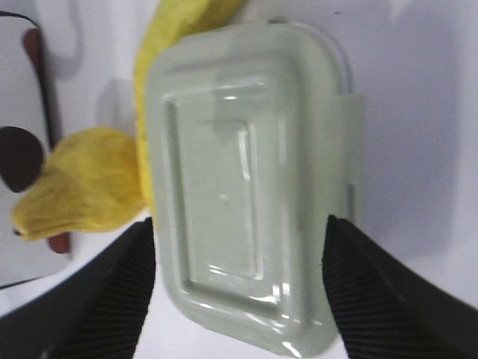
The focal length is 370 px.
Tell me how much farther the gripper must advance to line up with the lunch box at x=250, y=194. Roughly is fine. 0.04 m in the pointing direction.
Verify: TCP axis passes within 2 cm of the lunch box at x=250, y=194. yes
